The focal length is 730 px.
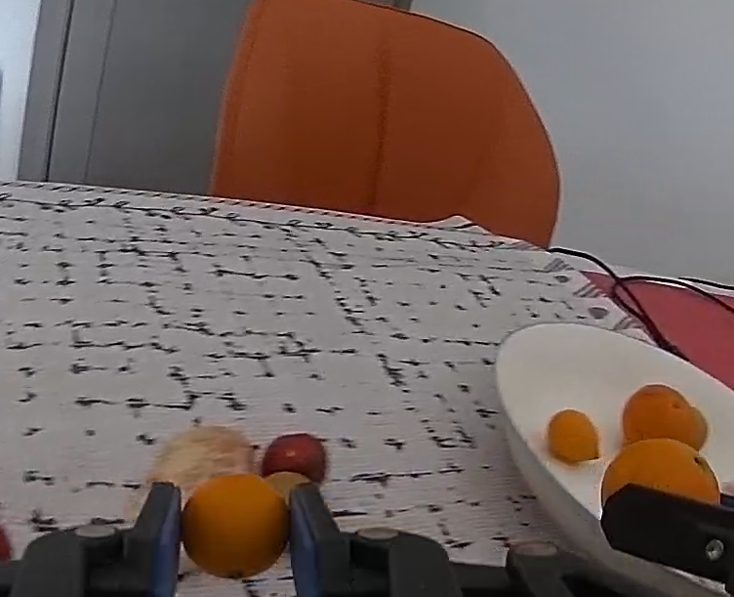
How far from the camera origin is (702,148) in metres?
1.027

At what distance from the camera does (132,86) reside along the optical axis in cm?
156.7

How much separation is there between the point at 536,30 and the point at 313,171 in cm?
82.3

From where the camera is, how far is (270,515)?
5.08 inches

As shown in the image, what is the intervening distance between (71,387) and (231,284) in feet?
0.451

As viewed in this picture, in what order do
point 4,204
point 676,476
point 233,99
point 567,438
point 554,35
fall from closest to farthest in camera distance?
point 676,476
point 567,438
point 4,204
point 233,99
point 554,35

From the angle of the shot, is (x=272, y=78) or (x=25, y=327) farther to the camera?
(x=272, y=78)

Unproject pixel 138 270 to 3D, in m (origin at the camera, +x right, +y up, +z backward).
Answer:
(-0.122, 0.016, -0.376)

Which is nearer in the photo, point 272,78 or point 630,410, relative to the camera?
point 630,410

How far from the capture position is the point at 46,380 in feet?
0.885

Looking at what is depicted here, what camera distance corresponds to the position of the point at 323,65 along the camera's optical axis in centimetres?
75.5

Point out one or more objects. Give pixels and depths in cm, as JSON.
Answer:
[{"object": "table", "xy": [52, 302], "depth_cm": 32.4}]

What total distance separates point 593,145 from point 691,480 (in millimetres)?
1140

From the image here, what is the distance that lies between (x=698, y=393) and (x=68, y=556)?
0.391m

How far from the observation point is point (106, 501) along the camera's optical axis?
0.231 meters

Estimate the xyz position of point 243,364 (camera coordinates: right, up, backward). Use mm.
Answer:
(-56, -30, -326)

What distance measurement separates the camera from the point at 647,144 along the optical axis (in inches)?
44.44

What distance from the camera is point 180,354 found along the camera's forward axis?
1.045 feet
